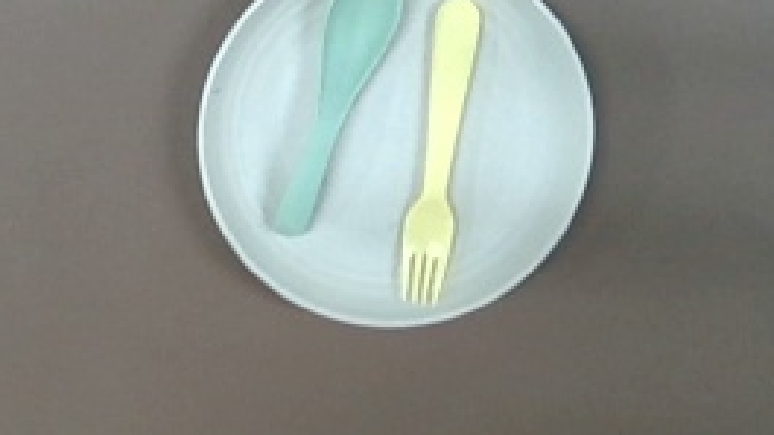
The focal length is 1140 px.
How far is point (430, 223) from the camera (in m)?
0.595
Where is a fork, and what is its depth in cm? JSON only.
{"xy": [433, 141], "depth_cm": 58.7}
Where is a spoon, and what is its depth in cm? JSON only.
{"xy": [343, 103], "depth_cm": 58.3}
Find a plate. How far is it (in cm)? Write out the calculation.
Pixel: (535, 129)
Edges: (197, 135), (594, 135)
Size in the image = 594 - 197 = 397 px
Actual size ≈ 20.3 cm
Depth = focal length × actual size / size in the image = 1140 × 20.3 / 397 = 58.3 cm
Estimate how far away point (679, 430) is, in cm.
62.7
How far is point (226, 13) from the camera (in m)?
0.581
